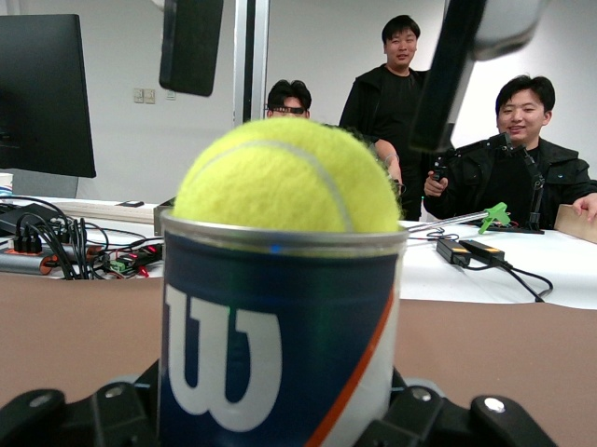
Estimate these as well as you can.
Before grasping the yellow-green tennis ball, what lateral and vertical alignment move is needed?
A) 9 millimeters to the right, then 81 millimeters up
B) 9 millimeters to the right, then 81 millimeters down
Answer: A)
